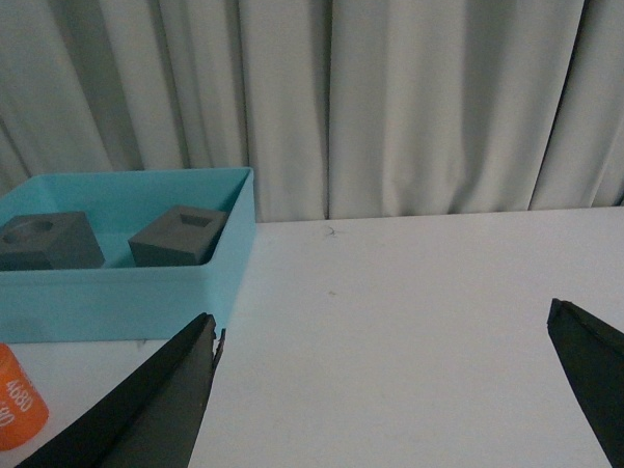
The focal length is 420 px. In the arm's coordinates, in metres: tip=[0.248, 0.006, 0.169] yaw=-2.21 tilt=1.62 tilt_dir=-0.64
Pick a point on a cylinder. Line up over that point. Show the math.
Cylinder: pixel (16, 400)
Going straight down, the gripper lands: below the picture
Error right in the picture ≈ -0.273 m
Error up in the picture ≈ 0.150 m
Picture right, in the arm's axes = (cos(yaw), sin(yaw)) = (cos(-2.21), sin(-2.21)) = (-0.597, -0.803)
Picture up, in the arm's axes = (-sin(yaw), cos(yaw)) = (0.803, -0.597)
Move = error right × picture right + error up × picture up = -0.273 × (-0.597, -0.803) + 0.150 × (0.803, -0.597) = (0.283, 0.130) m
New position = tip + move = (0.248, 0.006) + (0.283, 0.130) = (0.531, 0.136) m
Length of the move = √(0.283² + 0.130²) = 0.311 m
Lined up already (within 0.02 m)? 0.311 ≥ 0.02, so no
